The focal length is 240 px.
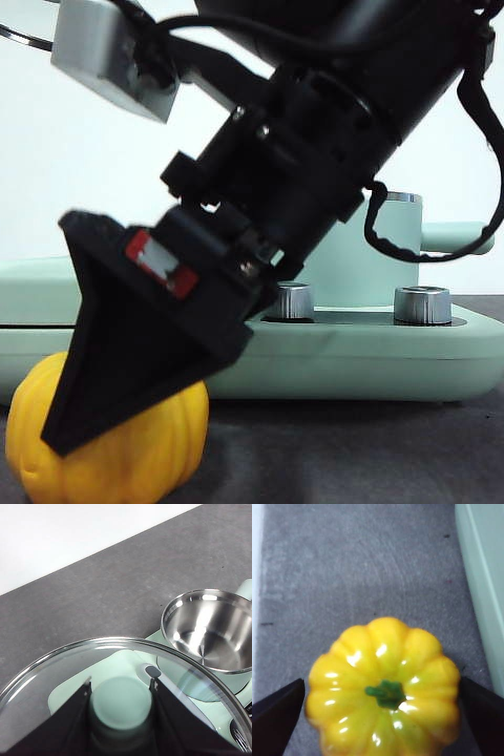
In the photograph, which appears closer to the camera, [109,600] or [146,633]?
[146,633]

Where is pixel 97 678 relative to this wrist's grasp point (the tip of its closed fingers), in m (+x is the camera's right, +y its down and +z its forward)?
(-0.021, 0.007, 0.059)

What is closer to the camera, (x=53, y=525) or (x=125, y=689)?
(x=125, y=689)

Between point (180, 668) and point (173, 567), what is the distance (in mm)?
542

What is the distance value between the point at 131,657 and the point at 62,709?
0.356 feet

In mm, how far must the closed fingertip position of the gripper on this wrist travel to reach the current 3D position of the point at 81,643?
66

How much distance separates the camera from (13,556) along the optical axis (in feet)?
1.901

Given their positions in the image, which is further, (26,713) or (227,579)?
(227,579)

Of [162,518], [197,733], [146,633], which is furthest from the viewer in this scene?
[162,518]

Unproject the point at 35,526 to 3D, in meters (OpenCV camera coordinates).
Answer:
(-0.215, -0.246, 0.568)

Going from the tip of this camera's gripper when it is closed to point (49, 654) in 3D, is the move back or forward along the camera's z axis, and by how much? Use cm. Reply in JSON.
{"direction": "forward", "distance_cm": 4.6}

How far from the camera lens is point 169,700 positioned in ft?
0.312

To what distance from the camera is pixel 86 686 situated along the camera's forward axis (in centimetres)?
10.9

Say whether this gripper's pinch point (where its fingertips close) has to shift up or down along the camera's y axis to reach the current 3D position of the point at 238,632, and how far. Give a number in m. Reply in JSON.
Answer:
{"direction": "up", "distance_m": 0.027}

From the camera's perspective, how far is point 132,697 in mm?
104

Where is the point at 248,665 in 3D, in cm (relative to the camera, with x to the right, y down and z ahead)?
(19.2, 5.6, 37.9)

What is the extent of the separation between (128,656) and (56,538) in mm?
533

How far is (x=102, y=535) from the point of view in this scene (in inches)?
27.79

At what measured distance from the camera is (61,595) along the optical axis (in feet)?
2.009

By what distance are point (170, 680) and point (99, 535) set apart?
0.616 meters

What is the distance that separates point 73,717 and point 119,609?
0.498m

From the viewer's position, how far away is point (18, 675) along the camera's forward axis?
158mm

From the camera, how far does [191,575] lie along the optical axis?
645 millimetres

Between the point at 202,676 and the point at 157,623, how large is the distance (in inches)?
14.84

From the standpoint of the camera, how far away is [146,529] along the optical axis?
801 millimetres

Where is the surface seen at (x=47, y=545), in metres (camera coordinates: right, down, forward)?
(-0.202, -0.219, 0.618)

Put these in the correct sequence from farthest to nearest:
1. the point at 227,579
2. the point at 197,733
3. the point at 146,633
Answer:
1. the point at 227,579
2. the point at 146,633
3. the point at 197,733
